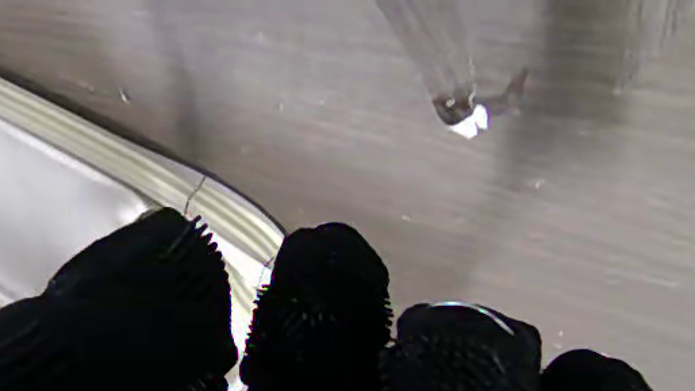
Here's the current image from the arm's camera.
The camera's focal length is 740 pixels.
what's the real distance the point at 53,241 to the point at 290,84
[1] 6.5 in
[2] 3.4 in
[2] 3.4 in
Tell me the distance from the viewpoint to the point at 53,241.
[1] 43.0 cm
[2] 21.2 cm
[2] 21.2 cm
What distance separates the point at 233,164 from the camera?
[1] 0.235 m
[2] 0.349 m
[1] 0.235 m
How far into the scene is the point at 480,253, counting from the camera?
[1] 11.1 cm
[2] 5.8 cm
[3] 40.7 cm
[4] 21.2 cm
[4] 21.2 cm
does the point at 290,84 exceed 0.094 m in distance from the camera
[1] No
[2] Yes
[2] Yes
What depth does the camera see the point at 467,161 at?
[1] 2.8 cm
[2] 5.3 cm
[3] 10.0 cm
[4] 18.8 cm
[4] 18.8 cm
